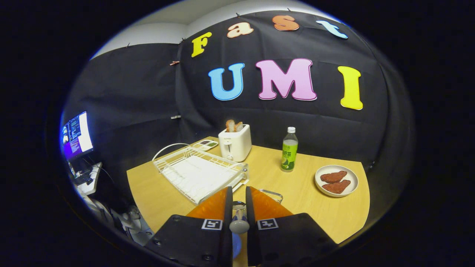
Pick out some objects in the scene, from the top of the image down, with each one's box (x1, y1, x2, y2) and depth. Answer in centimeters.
1. pink letter M: [256, 58, 317, 100], 53.1 cm
2. blue letter U: [208, 63, 245, 101], 84.0 cm
3. bread slice: [226, 119, 235, 132], 63.0 cm
4. white toaster: [218, 124, 252, 162], 55.7 cm
5. green plastic bottle: [281, 127, 298, 172], 43.4 cm
6. white wire rack: [153, 146, 249, 205], 49.9 cm
7. brown meat piece: [321, 171, 347, 184], 35.7 cm

